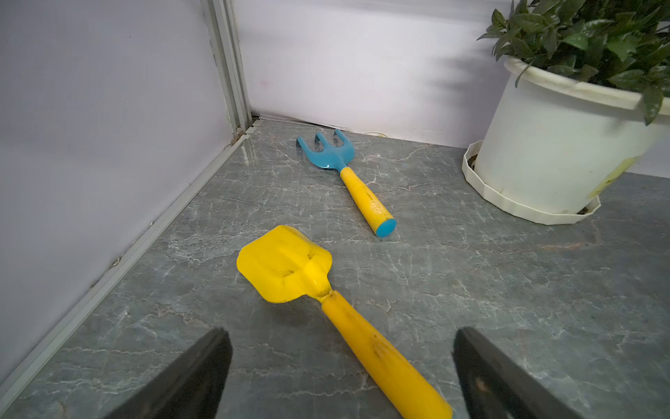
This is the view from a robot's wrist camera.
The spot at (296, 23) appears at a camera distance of 36.3 centimetres.
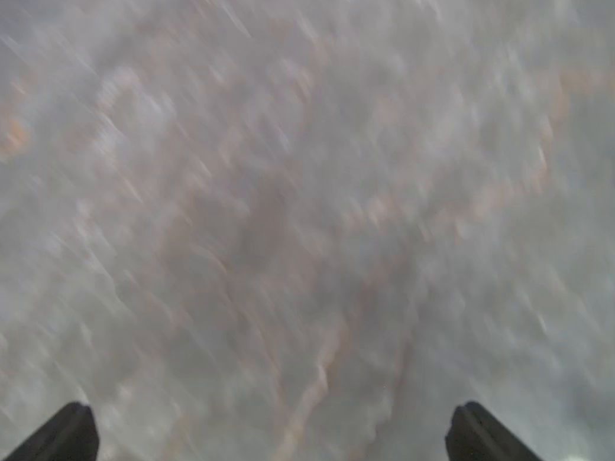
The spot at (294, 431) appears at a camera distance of 14.4 centimetres.
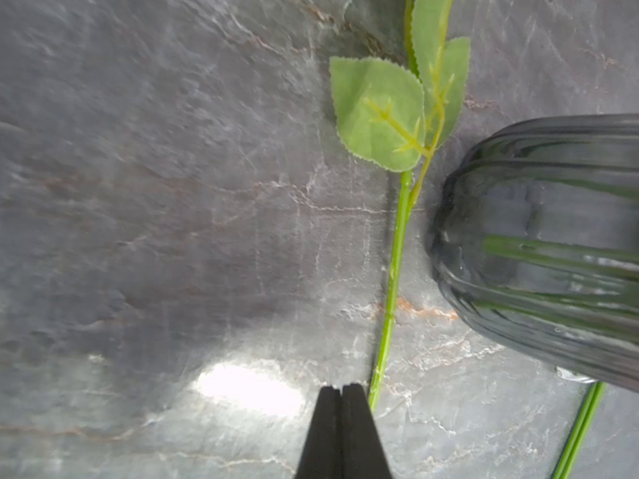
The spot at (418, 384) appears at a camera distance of 15.9 centimetres.
